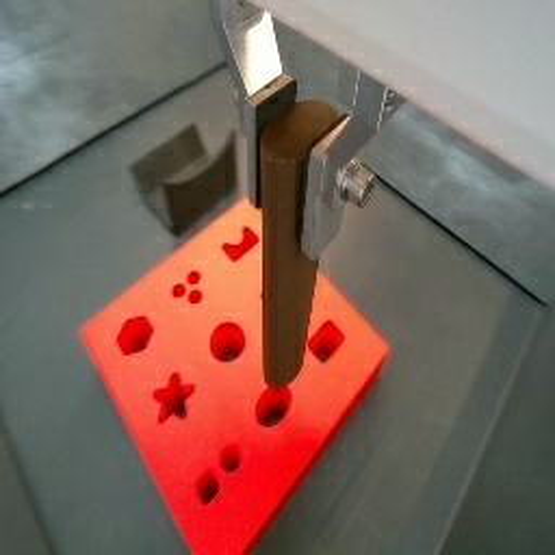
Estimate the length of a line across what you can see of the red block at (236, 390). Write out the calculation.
Physical size ≈ 23.0 cm
Edge pixels: (135, 284), (308, 466)
Size in the image = √((308 - 135)² + (466 - 284)²) = 251 px
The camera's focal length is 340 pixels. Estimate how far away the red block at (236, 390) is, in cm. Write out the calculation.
Depth = focal length · physical size / size in the image = 340 · 23.0 / 251 = 31.2 cm
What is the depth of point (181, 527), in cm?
26.7
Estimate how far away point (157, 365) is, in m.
0.331
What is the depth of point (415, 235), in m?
0.486
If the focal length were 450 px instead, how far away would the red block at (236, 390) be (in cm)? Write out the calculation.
Depth = focal length · physical size / size in the image = 450 · 23.0 / 251 = 41.2 cm
